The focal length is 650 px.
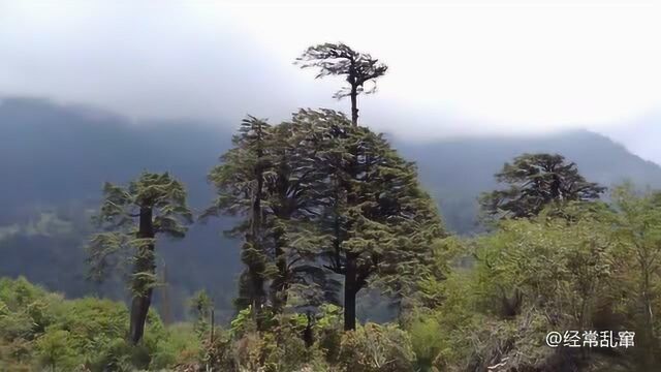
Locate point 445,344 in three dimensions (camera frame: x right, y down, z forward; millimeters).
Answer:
(3659, 5037, 20531)

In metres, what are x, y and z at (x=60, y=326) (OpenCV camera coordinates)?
(-13.63, 7.07, 32.62)

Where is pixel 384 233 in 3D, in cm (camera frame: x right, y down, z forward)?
(200, 173, 2381)

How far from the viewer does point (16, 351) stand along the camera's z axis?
25453 millimetres

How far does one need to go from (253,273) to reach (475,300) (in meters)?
9.29

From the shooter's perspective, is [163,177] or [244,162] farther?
[163,177]

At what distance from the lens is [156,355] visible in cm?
2912

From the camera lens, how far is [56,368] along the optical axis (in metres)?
26.0

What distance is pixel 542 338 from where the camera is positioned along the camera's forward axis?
16.3 metres

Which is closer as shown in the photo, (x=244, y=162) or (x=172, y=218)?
(x=244, y=162)

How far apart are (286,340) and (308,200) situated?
654cm

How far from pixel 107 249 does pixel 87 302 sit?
8.07m

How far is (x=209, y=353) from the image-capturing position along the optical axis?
20297 millimetres

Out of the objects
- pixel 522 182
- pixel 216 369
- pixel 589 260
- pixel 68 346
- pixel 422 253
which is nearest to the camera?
pixel 589 260

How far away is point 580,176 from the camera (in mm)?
34625

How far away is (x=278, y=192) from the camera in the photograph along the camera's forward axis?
25.9 metres

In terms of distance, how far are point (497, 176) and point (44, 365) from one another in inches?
947

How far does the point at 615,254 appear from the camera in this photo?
53.6 feet

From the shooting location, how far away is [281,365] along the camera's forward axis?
65.5 feet

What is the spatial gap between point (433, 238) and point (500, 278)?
8139 millimetres

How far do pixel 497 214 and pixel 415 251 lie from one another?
11.2 meters

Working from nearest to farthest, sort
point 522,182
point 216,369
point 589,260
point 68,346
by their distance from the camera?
point 589,260 → point 216,369 → point 68,346 → point 522,182

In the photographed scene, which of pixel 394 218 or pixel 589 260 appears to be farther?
pixel 394 218
